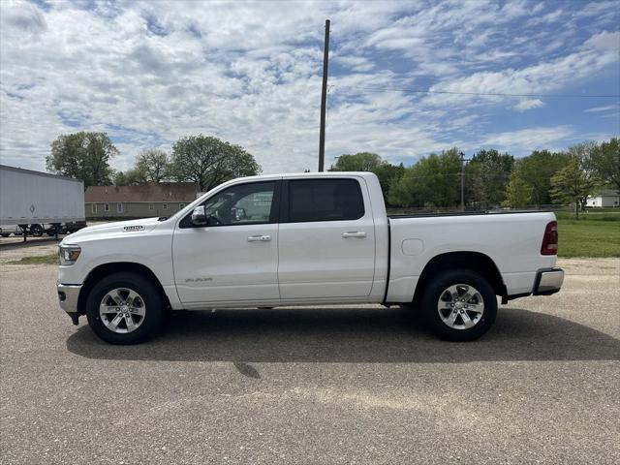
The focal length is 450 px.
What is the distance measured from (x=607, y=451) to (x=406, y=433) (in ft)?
4.12

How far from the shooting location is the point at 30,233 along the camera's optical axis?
80.2ft

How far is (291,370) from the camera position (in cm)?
431

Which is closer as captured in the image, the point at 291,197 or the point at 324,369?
the point at 324,369

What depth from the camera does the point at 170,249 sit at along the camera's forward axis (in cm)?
497

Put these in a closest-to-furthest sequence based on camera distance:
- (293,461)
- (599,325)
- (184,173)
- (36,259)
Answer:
(293,461) → (599,325) → (36,259) → (184,173)

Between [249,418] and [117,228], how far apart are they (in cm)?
297

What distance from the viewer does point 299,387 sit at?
3934 millimetres

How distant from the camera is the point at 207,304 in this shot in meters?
5.09

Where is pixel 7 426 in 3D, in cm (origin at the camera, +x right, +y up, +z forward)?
(-222, -142, 328)

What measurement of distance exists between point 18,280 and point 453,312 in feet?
31.9

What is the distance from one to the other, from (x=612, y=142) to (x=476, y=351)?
2912 inches

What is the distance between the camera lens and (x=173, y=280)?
5008 mm

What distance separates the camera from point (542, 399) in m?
3.61

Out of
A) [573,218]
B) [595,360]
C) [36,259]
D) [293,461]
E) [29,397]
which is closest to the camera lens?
[293,461]

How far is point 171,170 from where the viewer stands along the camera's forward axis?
7656 cm

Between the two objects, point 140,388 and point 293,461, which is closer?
point 293,461

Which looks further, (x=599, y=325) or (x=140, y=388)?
(x=599, y=325)

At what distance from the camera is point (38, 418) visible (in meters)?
3.41

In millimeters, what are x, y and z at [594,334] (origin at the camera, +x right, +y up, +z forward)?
(3398, -1221, 5336)

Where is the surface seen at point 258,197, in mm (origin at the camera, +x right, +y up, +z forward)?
(-600, 410, 5172)

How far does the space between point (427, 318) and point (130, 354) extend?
330 centimetres

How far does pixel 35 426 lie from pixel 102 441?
24.4 inches
